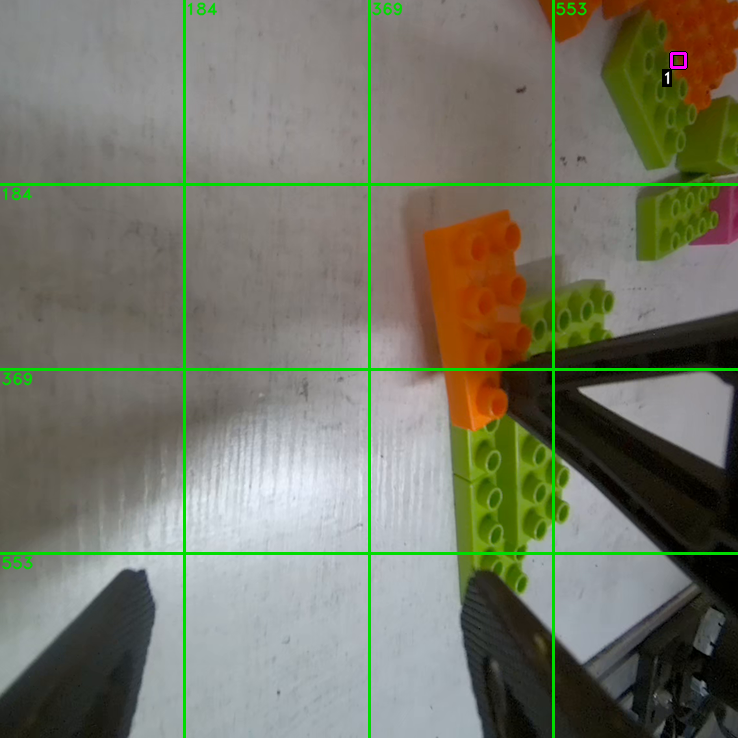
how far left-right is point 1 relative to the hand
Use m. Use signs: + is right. +0.177
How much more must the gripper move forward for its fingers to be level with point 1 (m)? 0.181
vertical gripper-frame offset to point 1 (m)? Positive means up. +0.109
